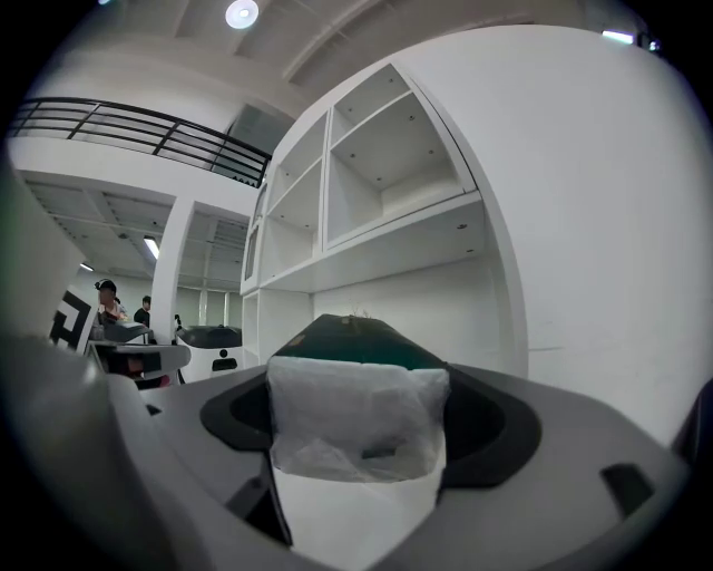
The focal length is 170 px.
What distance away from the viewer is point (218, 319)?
190.10 inches

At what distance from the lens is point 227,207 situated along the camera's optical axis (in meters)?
1.573

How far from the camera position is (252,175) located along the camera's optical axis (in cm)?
205.8

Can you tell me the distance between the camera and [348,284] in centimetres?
61.2

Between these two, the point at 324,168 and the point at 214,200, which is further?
the point at 214,200

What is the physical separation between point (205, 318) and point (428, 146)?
6.768 m

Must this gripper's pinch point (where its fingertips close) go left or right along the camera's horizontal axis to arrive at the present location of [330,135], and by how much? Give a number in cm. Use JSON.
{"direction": "left", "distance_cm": 7.6}

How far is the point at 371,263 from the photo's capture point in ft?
1.237

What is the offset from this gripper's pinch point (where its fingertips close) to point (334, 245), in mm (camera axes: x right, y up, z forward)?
(-37, 127, 203)

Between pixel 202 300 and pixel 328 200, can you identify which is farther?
pixel 202 300

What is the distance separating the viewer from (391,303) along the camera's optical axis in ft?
1.610

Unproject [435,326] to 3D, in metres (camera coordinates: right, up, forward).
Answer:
(0.194, -0.103, 0.398)

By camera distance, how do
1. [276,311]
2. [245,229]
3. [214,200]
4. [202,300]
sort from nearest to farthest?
[276,311] < [214,200] < [245,229] < [202,300]

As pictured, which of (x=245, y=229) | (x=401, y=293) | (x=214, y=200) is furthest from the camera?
(x=245, y=229)

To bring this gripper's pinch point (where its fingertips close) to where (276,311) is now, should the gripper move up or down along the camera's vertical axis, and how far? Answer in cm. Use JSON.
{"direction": "down", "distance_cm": 5.2}

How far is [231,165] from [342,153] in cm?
273.8

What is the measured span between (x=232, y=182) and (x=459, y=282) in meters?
2.539

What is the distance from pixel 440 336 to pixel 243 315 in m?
0.855

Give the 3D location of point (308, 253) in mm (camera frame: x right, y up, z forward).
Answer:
(-241, 151, 783)

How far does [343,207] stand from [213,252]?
3838mm

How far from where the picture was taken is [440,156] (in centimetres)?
39.1

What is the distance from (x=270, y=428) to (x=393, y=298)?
44.7 cm

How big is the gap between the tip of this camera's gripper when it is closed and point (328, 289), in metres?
0.588

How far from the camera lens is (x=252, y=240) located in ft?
2.444

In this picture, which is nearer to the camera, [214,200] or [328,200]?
[328,200]

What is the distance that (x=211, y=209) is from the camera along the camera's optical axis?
149.1 centimetres

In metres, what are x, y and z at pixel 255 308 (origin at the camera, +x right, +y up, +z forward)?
(-0.532, -0.120, 0.793)
